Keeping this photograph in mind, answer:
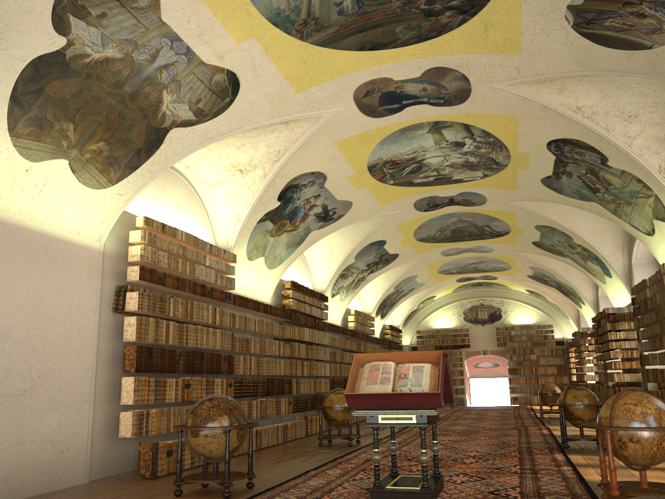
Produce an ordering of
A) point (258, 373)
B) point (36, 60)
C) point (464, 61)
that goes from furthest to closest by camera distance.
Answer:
point (258, 373)
point (464, 61)
point (36, 60)

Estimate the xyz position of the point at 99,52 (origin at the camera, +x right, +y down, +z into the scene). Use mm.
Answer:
(-3402, -3039, 8413)

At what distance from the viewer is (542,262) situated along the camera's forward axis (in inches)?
1041

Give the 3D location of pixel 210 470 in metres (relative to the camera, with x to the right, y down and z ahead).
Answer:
(-2.33, 3.98, 10.96)

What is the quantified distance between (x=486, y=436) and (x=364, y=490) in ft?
28.1

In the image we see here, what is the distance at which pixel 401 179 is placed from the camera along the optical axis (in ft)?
55.7

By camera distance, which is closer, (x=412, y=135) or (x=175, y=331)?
(x=175, y=331)

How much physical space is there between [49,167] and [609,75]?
9358mm

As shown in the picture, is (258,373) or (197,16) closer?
(197,16)

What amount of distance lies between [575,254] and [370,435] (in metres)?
10.7

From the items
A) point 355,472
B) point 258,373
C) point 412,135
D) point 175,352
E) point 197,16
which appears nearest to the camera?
point 197,16

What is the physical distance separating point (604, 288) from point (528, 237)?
3.45 meters

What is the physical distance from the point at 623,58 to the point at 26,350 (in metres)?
10.4

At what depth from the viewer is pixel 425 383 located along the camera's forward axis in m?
7.42

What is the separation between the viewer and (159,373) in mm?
12170

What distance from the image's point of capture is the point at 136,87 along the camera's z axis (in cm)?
932

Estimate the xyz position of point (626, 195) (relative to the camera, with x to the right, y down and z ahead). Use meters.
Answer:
(7.10, -1.57, 13.92)

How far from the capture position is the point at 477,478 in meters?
9.21

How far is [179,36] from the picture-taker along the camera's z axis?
8.91 meters

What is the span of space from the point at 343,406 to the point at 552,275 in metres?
16.8

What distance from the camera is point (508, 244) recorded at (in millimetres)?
24881

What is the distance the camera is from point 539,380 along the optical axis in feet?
115

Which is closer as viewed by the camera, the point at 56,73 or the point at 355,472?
the point at 56,73
